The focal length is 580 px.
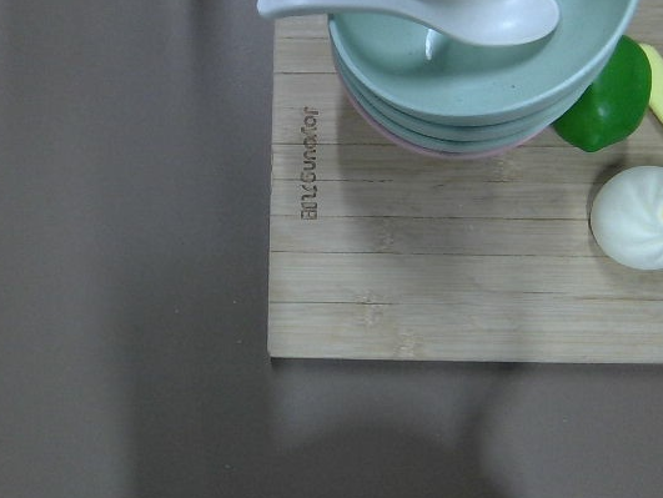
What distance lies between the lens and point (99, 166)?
0.37 meters

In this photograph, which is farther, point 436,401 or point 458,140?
point 436,401

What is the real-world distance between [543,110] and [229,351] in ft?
0.75

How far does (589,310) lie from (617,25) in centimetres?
17.7

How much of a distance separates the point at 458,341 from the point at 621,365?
3.99 inches

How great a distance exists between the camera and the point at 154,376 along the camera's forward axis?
364 millimetres

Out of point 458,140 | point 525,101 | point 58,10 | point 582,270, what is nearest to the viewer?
point 525,101

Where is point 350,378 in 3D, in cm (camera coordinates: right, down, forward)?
(1.2, 8.1, 36.1)

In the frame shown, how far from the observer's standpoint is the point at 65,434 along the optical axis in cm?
36.4

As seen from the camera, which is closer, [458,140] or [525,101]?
[525,101]

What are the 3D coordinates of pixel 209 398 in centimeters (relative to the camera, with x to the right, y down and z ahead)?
(-7.6, 9.4, 36.2)

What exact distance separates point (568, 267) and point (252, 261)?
0.19 metres

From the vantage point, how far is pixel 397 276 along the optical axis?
0.35 m

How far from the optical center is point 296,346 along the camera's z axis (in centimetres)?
35.2

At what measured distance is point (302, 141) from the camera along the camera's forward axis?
0.36 m

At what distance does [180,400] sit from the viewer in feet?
1.19

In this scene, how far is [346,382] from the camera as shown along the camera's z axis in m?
0.36

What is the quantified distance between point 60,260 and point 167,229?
0.07m

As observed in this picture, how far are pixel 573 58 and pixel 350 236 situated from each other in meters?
0.16

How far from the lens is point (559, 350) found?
13.77 inches

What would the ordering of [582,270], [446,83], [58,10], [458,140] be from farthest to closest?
1. [58,10]
2. [582,270]
3. [446,83]
4. [458,140]

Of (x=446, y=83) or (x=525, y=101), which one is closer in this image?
(x=525, y=101)

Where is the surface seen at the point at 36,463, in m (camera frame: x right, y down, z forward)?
(-0.185, 0.135, 0.364)
